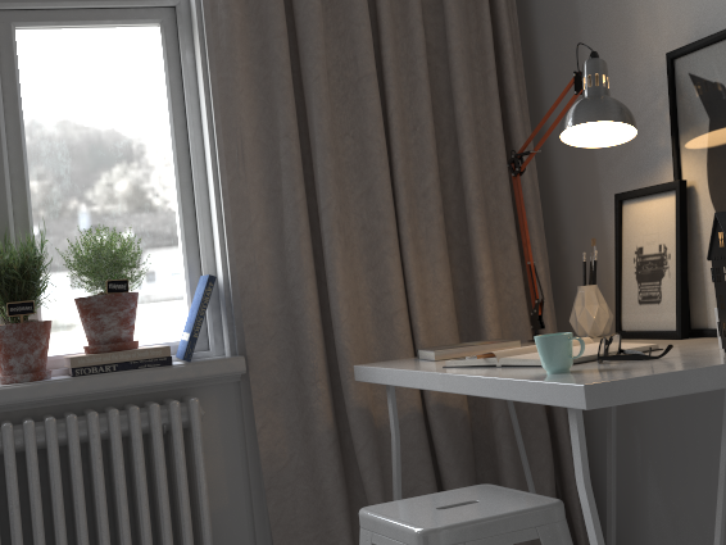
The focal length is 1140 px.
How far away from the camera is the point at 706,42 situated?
2.30 meters

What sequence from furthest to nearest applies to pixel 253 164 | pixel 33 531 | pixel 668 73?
pixel 253 164
pixel 33 531
pixel 668 73

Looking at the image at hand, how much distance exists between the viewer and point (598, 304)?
275cm

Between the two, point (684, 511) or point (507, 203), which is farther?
point (507, 203)

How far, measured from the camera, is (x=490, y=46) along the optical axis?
119 inches

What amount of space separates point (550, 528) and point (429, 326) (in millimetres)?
924

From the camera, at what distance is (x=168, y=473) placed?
2.84 meters

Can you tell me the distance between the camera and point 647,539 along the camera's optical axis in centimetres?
282

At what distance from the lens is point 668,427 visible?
2.68 metres

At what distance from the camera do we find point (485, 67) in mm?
3035

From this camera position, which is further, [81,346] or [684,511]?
[81,346]

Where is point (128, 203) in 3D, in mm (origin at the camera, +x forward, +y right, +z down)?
(2956, -607, -180)

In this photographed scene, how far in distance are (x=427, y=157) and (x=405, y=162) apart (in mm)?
62

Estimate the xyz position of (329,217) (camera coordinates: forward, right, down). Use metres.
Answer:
(2.82, -0.08, -0.14)

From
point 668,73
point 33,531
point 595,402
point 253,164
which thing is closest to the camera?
point 595,402

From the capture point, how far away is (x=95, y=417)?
8.72 ft

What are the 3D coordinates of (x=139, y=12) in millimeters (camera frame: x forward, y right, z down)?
(2964, -587, -683)

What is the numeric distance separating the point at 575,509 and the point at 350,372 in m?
0.69

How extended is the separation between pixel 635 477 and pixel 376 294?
790mm

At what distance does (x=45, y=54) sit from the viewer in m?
2.91

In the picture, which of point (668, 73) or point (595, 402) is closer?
point (595, 402)

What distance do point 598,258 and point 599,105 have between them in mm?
625

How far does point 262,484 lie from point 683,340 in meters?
1.13
